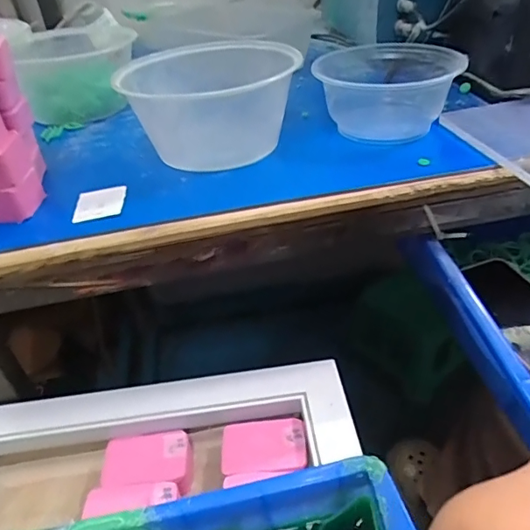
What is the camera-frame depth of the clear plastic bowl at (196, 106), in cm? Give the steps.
Opposite edges: (112, 86), (303, 59)
True size across the line of sight ~ 18.3 cm
Size in pixels = sqrt((303 - 112)**2 + (86 - 59)**2) = 193 px
Focal length ~ 490 px
Distance from the camera = focal length * true size / size in pixels = 490 * 18.3 / 193 = 46.5 cm
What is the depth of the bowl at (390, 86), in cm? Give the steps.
Opposite edges: (311, 69), (467, 69)
True size across the line of sight ~ 15.3 cm
Size in pixels = 467 - 311 = 156 px
Distance from the camera = focal length * true size / size in pixels = 490 * 15.3 / 156 = 48.1 cm
